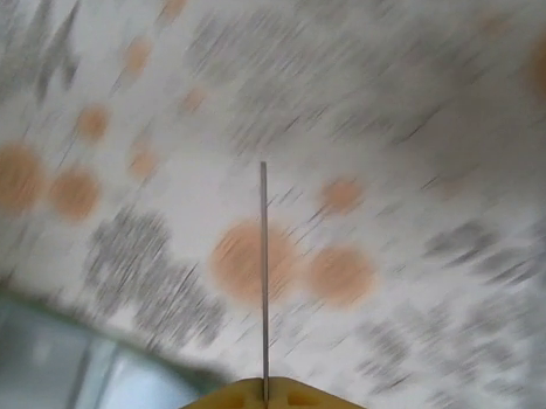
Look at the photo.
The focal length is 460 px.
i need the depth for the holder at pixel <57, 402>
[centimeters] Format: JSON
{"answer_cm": 23.5}
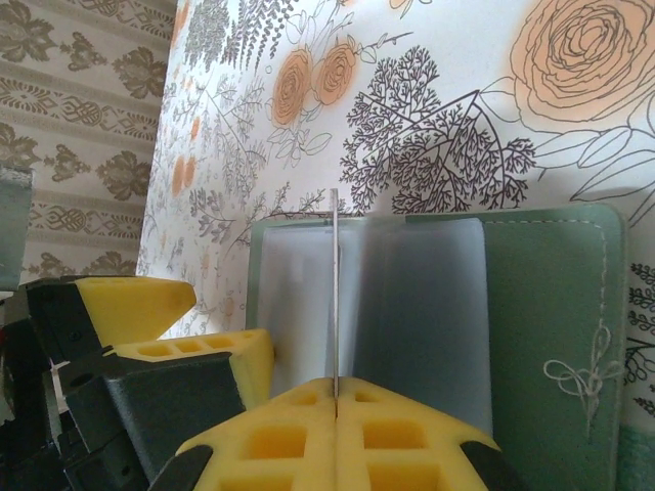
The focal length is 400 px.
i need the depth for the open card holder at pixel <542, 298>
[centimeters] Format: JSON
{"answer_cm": 8.6}
